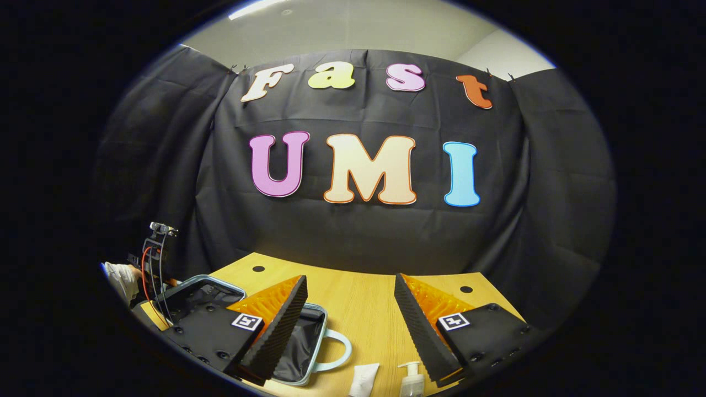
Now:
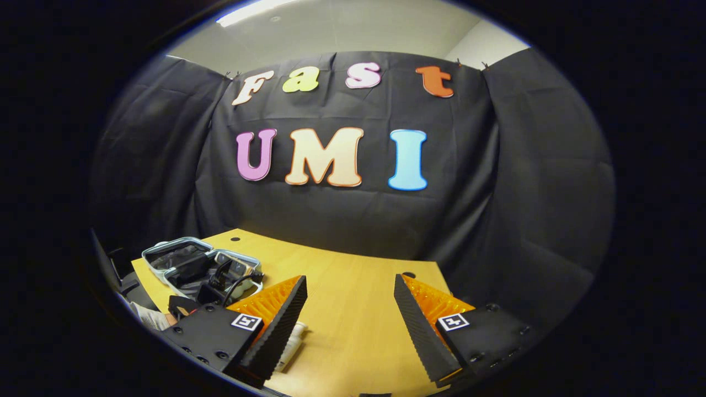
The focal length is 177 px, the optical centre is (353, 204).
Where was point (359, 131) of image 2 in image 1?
[411, 141]
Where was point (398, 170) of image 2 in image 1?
[453, 185]
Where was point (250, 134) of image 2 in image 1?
[270, 138]
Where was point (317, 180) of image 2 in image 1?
[366, 197]
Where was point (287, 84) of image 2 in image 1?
[313, 79]
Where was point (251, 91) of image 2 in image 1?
[266, 86]
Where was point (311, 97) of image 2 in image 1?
[346, 97]
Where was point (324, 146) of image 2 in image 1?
[372, 157]
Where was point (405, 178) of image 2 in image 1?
[460, 195]
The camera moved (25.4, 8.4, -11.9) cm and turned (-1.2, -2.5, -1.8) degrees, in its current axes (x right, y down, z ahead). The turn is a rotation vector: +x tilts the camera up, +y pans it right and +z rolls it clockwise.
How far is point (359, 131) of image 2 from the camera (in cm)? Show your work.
Same point in image 1: (411, 141)
Lens distortion: too large to triangulate
Depth by eye ≈ 78.2 cm
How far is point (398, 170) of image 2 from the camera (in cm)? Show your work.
Same point in image 1: (453, 185)
Lens distortion: too large to triangulate
Depth by eye ≈ 76.3 cm
